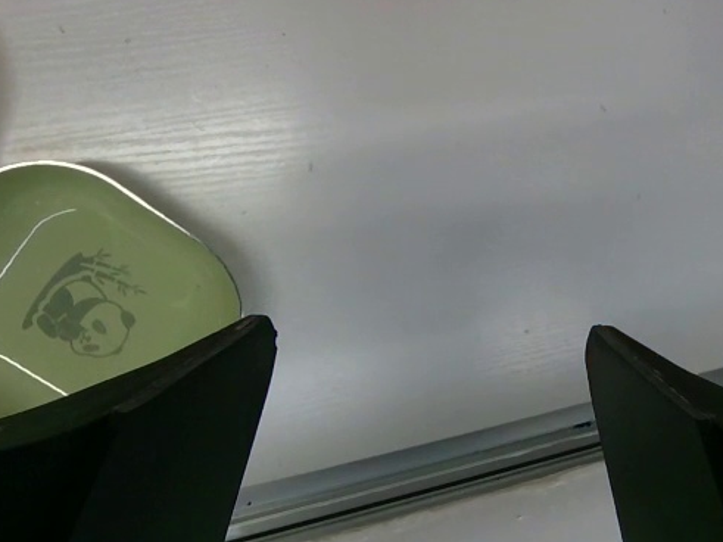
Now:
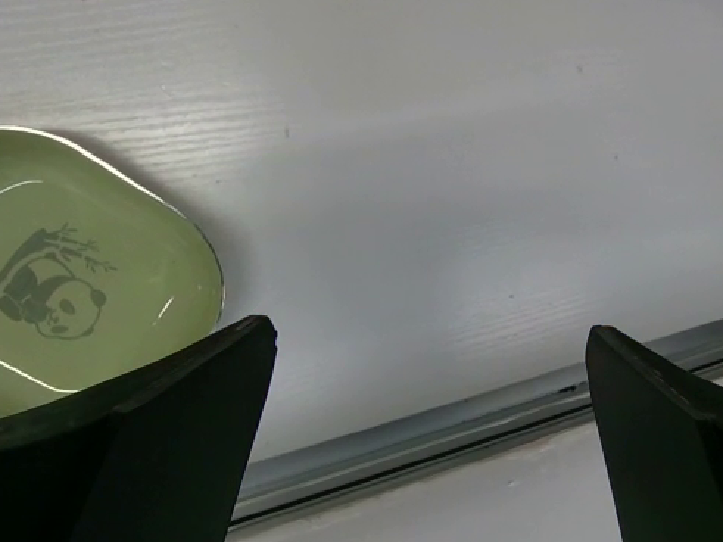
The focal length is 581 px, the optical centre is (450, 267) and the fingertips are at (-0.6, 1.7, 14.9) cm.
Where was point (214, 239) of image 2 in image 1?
[235, 267]
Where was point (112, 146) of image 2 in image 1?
[147, 177]
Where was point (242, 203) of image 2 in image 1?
[265, 233]
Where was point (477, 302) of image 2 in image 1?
[494, 333]
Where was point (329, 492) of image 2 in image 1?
[338, 515]
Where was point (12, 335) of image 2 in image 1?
[48, 351]
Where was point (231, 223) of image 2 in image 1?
[254, 251]
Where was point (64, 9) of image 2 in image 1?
[108, 50]
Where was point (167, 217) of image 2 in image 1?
[190, 246]
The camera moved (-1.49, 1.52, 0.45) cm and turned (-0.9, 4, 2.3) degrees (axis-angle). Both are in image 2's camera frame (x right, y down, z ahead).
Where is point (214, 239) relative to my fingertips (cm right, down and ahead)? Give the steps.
Same point in image 1: (235, 267)
Lens distortion: small
Without the rotation = (235, 267) rotated by (0.9, -4, -2.3) degrees = (188, 267)
Disparity in y = 267 - 239 = 28 px
Pixels from centre = 267 - 267 = 0 px
Depth = (focal length * move down - pixels from centre * move ahead) / disparity = (581 * 1.52 - 0 * 0.45) / 28 = (883.12 - 0) / 28 = 883.12 / 28 = 31.5 cm
Right of the camera = (x - centre x) * depth / focal length = (214 - 450) * 31.5 / 581 = -12.8 cm
Down from the camera = (y - centre y) * depth / focal length = (239 - 267) * 31.5 / 581 = -1.5 cm
Offset = (right, down, depth) - fingertips = (-12.8, -1.5, 31.5) - (-0.6, 1.7, 14.9) = (-12.2, -3.2, 16.6) cm
Between the fingers? no
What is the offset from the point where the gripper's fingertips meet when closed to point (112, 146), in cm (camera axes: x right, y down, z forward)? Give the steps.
Same point in image 1: (147, 177)
Lens distortion: small
Without the rotation = (147, 177) rotated by (0.9, -4, -2.3) degrees = (89, 177)
Disparity in y = 177 - 146 = 31 px
Pixels from centre = 177 - 267 = -90 px
Depth = (focal length * move down - pixels from centre * move ahead) / disparity = (581 * 1.52 - (-90) * 0.45) / 31 = (883.12 - (-40.5)) / 31 = 923.62 / 31 = 29.8 cm
Right of the camera ~ -17.6 cm
Down from the camera ~ -6.3 cm
Offset = (right, down, depth) - fingertips = (-17.6, -6.3, 29.8) - (-0.6, 1.7, 14.9) = (-17.0, -8.0, 14.9) cm
Between the fingers? no
